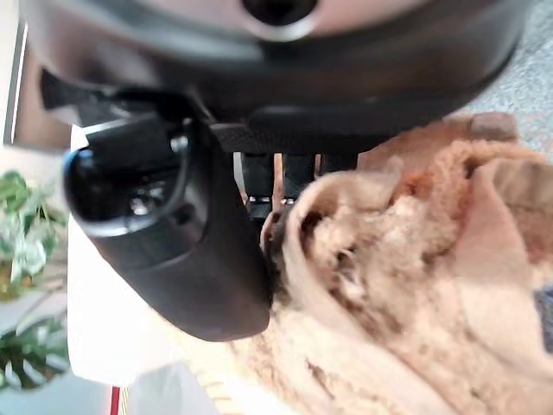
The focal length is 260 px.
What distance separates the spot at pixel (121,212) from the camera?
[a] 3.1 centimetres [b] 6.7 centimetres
b

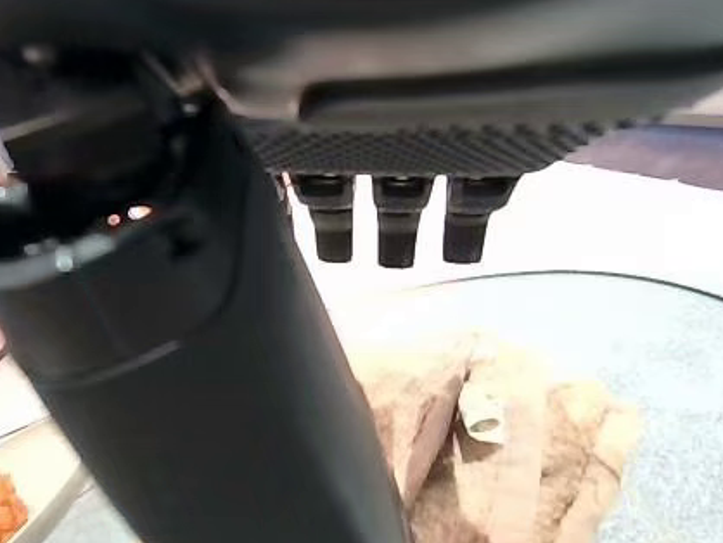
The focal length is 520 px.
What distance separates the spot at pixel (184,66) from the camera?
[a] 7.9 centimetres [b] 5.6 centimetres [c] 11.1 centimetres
b

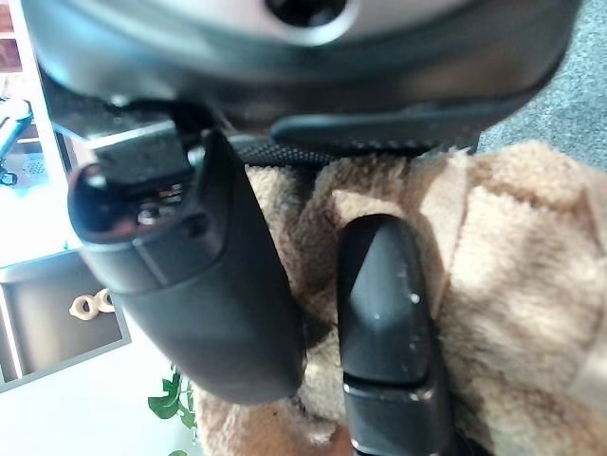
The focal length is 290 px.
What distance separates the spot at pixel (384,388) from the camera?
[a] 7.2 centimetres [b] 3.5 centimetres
a

